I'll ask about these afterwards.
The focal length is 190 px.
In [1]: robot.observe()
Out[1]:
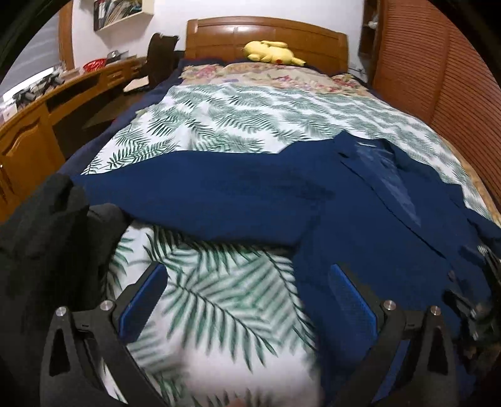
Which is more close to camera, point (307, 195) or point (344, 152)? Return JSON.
{"value": "point (307, 195)"}

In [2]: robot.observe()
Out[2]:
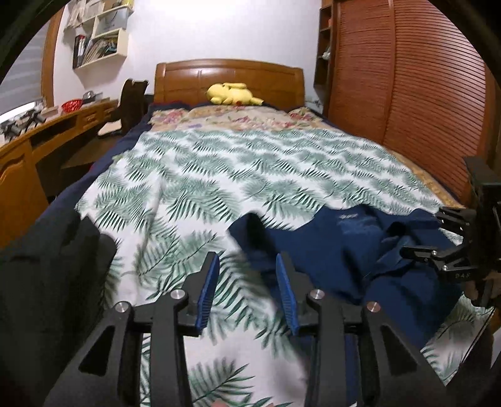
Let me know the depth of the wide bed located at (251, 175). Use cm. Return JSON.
{"value_cm": 48.8}

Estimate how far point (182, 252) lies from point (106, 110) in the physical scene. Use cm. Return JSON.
{"value_cm": 168.9}

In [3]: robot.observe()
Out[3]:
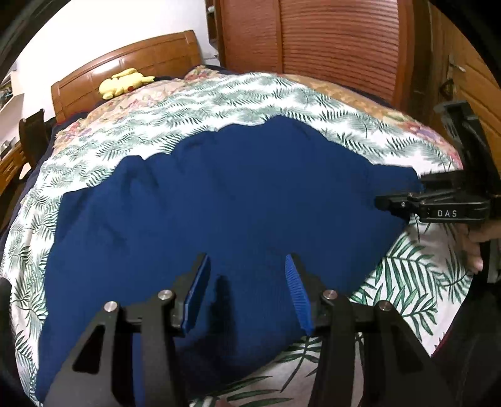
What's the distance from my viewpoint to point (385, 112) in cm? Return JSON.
{"value_cm": 38.7}

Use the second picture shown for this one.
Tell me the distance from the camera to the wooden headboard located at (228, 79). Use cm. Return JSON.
{"value_cm": 140.6}

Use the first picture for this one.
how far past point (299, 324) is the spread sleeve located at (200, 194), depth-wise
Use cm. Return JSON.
{"value_cm": 7.5}

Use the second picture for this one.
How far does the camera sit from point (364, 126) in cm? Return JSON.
{"value_cm": 107.5}

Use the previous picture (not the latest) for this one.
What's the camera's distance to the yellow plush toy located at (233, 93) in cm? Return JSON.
{"value_cm": 133.5}

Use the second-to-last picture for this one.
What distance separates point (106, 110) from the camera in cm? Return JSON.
{"value_cm": 115.1}

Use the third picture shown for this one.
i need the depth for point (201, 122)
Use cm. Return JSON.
{"value_cm": 44.5}

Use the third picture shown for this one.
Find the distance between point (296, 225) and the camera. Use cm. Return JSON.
{"value_cm": 15.5}

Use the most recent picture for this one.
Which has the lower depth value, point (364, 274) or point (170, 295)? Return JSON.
{"value": "point (170, 295)"}

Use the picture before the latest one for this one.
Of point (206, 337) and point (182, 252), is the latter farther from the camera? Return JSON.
{"value": true}

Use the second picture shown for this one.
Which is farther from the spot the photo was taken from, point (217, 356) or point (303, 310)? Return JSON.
{"value": "point (217, 356)"}

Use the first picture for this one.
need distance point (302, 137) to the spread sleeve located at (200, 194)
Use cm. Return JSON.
{"value_cm": 26.9}

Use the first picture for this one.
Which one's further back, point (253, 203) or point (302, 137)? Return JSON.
{"value": "point (302, 137)"}

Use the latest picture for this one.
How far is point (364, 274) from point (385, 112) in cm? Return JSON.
{"value_cm": 49.9}

